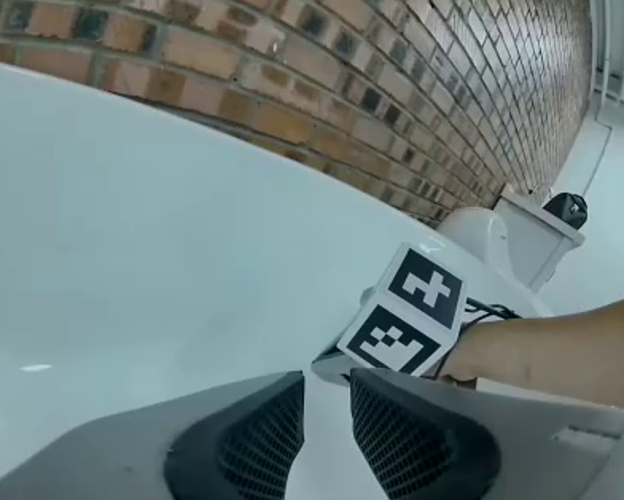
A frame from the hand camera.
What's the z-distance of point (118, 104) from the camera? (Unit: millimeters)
222mm.
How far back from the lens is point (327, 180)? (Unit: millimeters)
428mm.
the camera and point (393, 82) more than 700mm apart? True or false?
False.
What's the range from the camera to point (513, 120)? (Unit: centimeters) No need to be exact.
76cm.
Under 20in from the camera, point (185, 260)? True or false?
True.
